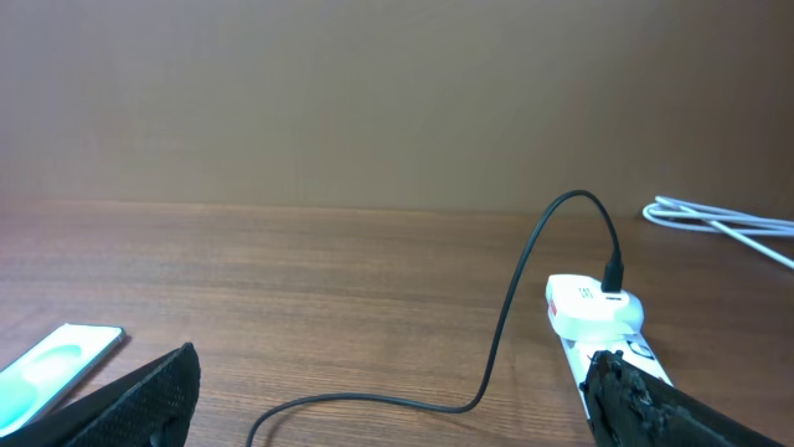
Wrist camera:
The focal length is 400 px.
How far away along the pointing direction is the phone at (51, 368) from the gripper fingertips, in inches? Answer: ~7.2 in.
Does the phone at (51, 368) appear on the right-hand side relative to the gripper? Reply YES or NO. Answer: NO.
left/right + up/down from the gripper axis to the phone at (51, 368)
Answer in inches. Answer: Left 11.5 in, down 7.2 in.
